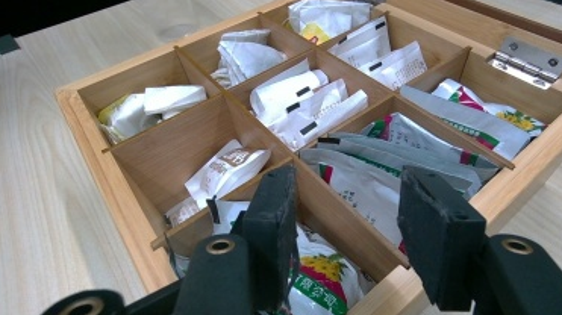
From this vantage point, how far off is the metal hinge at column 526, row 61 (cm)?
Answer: 19.6 centimetres
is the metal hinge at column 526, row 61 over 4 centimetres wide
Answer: no
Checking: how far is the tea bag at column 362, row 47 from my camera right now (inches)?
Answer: 9.2 inches
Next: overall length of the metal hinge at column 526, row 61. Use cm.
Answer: 3.7 centimetres
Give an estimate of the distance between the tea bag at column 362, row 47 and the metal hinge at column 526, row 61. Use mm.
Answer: 103 millimetres
